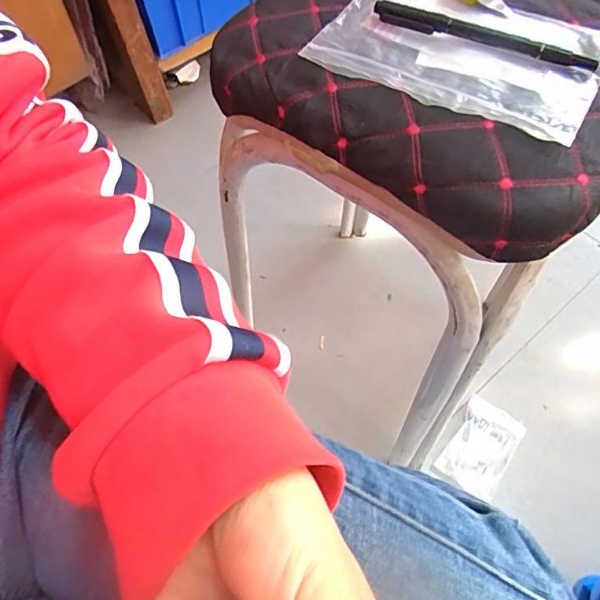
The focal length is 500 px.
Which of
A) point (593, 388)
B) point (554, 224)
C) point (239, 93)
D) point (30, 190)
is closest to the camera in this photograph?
point (30, 190)

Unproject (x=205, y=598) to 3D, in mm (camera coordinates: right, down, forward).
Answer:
(-28, 87, 150)

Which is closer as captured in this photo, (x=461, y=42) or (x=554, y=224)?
(x=554, y=224)

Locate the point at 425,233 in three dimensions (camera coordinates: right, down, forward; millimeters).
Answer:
(76, -41, 299)

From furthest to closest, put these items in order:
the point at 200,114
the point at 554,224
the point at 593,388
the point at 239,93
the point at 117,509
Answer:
1. the point at 200,114
2. the point at 593,388
3. the point at 239,93
4. the point at 554,224
5. the point at 117,509

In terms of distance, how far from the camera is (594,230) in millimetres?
774

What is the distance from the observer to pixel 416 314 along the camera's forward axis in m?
0.747

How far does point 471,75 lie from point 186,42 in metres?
0.763

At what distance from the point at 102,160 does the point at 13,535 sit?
0.201 m

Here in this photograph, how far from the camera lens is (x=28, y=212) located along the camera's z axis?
0.211m

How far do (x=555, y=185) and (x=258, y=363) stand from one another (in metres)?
0.188

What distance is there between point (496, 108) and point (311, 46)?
0.121 meters

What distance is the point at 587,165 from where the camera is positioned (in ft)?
0.855

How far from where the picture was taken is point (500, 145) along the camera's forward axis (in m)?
0.260

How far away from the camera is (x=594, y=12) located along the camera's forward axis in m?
0.319

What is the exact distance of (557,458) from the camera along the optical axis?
2.140 feet

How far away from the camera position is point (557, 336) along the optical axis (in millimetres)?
714

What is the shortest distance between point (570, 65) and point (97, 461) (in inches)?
12.49

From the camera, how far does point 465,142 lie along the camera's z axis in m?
0.264

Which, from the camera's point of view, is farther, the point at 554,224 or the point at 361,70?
the point at 361,70

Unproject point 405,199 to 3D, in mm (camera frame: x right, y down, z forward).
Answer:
(61, -58, 284)

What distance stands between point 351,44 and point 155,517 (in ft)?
0.931

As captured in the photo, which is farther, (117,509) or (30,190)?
(30,190)
